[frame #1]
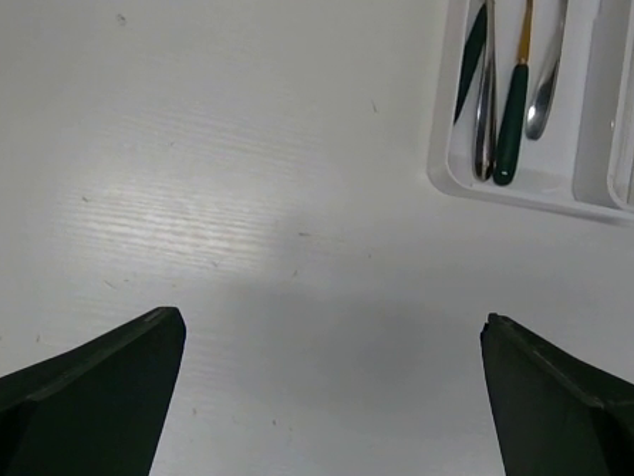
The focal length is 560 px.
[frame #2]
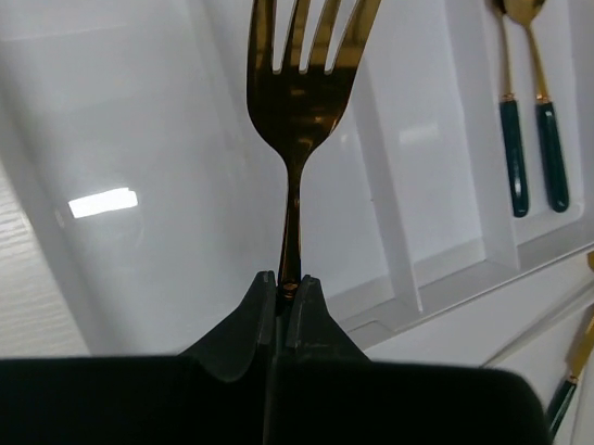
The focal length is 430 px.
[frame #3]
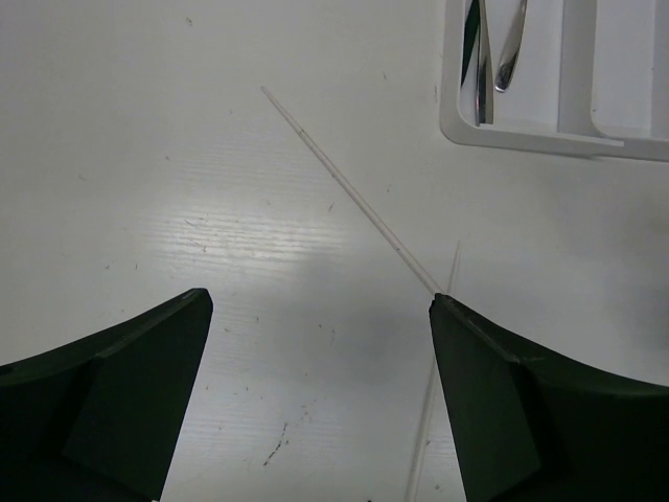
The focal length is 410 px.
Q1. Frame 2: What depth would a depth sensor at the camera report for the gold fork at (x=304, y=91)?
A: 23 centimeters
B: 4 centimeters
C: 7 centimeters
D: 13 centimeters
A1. D

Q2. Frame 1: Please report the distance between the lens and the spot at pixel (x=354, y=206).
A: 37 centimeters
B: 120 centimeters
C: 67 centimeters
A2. A

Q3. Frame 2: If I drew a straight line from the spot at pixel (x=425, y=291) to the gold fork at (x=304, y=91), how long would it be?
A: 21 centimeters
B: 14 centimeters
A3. A

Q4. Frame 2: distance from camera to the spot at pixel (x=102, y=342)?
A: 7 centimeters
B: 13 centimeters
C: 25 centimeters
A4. C

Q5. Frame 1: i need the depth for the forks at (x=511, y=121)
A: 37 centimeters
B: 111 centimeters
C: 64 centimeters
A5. A

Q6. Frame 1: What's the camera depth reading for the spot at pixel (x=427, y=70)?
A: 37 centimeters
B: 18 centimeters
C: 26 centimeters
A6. A

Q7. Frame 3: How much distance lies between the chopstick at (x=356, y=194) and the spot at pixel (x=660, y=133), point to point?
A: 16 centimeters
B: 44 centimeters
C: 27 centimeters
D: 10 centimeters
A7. C

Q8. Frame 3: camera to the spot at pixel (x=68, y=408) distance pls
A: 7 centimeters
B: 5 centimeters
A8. A

